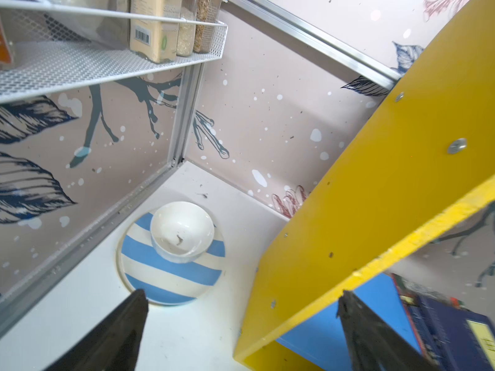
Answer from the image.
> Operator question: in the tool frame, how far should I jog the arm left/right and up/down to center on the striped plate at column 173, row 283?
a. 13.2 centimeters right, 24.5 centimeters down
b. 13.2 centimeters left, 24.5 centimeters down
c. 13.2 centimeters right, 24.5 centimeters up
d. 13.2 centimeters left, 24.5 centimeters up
b
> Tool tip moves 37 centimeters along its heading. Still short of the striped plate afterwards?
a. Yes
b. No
b
